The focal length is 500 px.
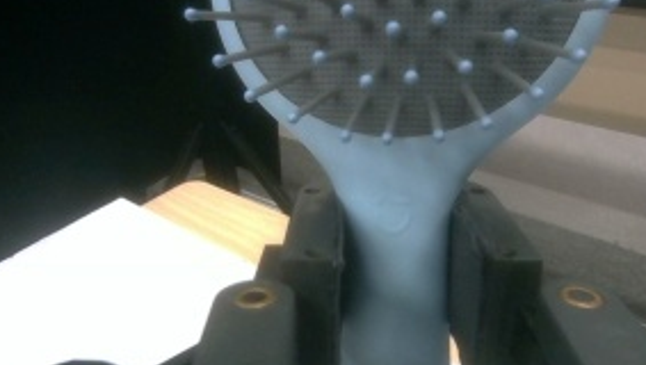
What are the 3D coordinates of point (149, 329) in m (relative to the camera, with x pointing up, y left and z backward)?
(-0.120, 0.141, -0.409)

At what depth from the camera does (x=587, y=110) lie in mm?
1481

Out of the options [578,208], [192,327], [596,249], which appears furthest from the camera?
[578,208]

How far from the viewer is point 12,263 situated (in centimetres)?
48.9

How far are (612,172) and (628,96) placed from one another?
557 mm

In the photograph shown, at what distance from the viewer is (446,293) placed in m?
0.092

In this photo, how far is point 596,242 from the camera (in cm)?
150.5

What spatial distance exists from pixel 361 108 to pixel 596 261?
1.594 metres

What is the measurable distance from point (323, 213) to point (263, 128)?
4.860 ft

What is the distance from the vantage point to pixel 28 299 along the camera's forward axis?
0.446 m

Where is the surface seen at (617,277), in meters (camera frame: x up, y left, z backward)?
(-0.272, -0.845, -1.376)

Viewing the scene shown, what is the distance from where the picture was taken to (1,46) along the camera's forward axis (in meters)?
0.779

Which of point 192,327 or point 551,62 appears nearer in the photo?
point 551,62

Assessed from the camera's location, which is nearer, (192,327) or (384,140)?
(384,140)

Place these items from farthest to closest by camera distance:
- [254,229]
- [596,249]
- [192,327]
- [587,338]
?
[596,249]
[254,229]
[192,327]
[587,338]

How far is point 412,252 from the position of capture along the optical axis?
0.294 feet

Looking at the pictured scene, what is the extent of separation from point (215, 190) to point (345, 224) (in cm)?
54.2

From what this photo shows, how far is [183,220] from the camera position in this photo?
562 mm

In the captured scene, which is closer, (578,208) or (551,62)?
(551,62)

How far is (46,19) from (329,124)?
908mm

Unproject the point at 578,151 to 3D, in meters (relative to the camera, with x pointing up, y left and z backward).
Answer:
(0.127, -1.053, -1.989)

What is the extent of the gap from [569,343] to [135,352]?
0.390 metres

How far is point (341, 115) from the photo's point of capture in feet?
0.287
